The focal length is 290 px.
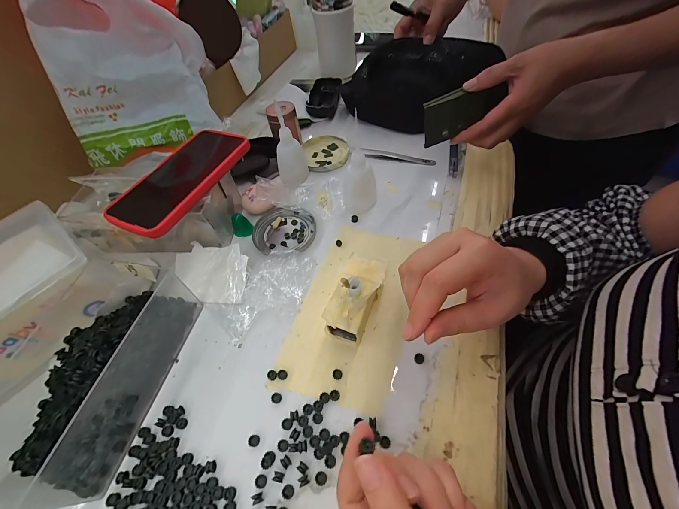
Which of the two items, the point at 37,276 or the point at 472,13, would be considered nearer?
the point at 37,276

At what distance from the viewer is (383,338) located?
28.2 centimetres

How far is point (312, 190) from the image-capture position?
416 millimetres

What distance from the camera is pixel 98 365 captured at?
250 mm

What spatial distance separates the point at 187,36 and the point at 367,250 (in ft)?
1.368

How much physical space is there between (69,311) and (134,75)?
321 millimetres

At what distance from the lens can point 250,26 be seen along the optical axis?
57.4 cm

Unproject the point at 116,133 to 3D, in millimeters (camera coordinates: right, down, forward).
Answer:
(-310, -169, 405)

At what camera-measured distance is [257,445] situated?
9.44 inches

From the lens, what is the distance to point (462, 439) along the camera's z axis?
0.754ft

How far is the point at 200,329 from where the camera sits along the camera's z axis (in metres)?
0.306

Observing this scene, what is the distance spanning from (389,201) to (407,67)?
0.220 metres

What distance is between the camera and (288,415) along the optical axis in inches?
9.79

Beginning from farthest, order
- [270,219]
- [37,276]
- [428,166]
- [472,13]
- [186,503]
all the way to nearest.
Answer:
[472,13]
[428,166]
[270,219]
[37,276]
[186,503]

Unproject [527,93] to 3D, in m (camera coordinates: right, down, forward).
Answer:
(0.198, -0.169, 0.306)

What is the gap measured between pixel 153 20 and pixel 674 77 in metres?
0.694

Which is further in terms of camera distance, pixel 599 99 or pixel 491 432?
pixel 599 99

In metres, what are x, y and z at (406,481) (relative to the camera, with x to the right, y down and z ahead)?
(0.037, 0.125, 0.160)

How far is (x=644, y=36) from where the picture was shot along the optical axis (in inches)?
11.65

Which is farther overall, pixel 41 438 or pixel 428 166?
pixel 428 166

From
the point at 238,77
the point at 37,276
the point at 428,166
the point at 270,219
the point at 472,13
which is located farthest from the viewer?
the point at 472,13

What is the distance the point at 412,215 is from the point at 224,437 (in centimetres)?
31.0

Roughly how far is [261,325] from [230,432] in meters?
0.095
